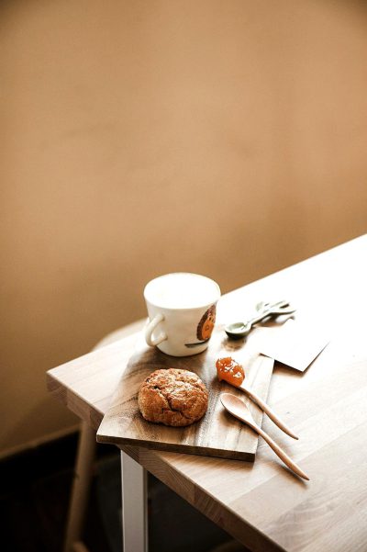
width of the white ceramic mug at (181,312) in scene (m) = 0.079
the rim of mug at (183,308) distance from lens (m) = 0.985
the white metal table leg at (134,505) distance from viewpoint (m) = 0.994
